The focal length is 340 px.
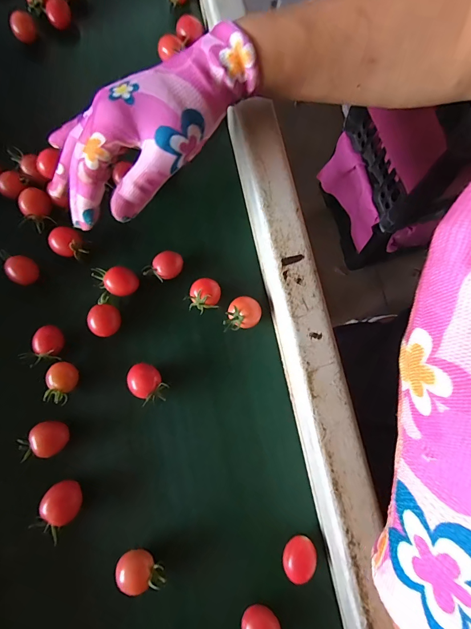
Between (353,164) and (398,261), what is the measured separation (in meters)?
0.314

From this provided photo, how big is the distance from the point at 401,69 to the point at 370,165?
453 millimetres

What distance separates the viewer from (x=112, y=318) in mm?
285

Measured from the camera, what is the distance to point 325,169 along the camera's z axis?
31.43 inches

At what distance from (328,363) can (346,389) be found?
22mm

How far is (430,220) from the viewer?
647 mm

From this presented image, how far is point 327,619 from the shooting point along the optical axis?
0.921ft

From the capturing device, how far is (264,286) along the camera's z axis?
31.2cm

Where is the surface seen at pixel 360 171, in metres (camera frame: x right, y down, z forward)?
(0.254, -0.290, 0.691)

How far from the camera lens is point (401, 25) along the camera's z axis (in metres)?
0.229

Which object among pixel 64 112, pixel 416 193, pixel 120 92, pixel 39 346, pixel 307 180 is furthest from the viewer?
pixel 307 180

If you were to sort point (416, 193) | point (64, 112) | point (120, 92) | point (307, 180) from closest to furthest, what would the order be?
point (120, 92) < point (64, 112) < point (416, 193) < point (307, 180)

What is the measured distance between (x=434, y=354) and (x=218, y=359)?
0.220 meters

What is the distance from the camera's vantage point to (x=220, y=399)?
0.294 m

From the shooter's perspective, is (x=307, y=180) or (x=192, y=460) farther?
(x=307, y=180)

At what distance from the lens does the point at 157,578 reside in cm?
24.3

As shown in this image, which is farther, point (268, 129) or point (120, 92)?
point (268, 129)

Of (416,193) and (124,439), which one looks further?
(416,193)

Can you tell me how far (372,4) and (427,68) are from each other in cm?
6.0

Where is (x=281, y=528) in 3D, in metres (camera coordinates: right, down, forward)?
(0.037, 0.174, 0.277)

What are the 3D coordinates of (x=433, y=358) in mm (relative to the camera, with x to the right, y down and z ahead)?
(53, 12, 92)

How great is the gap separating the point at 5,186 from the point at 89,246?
95 mm

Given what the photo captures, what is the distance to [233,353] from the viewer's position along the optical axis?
0.301m
